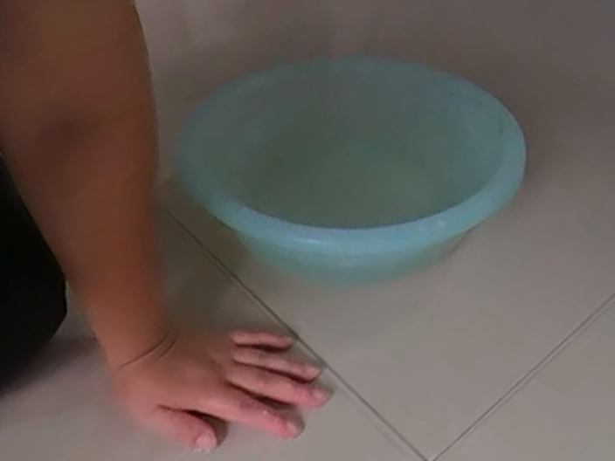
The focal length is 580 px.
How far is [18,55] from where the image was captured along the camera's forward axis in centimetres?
30.4

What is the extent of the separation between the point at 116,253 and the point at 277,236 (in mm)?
123

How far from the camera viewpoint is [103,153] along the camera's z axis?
348 mm

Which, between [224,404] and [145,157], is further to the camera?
[224,404]

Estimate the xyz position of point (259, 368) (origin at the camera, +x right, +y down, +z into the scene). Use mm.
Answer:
(-37, 107, 445)

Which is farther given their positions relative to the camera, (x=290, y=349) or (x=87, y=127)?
(x=290, y=349)

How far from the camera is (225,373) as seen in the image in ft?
1.439

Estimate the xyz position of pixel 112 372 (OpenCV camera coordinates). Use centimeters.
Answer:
(-14.6, 10.6, 43.1)

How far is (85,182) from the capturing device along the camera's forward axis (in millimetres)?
355

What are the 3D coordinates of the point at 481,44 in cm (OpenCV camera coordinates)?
(18.2, -19.4, 60.1)

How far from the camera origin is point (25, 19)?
0.298 meters

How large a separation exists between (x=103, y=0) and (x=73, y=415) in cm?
29.4

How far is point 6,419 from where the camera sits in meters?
0.427

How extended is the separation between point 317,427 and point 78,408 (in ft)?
0.587

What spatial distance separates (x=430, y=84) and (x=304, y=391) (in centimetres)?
39.1

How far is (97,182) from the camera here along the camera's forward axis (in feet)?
1.172

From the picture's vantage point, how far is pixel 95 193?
361 mm

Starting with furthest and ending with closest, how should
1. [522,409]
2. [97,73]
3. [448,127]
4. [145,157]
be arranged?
[448,127] → [522,409] → [145,157] → [97,73]

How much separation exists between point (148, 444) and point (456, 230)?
28.1 centimetres

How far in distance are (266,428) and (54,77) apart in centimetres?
27.3

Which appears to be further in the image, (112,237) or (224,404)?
(224,404)

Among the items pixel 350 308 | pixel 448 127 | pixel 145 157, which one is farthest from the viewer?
pixel 448 127

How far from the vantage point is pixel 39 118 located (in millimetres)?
325
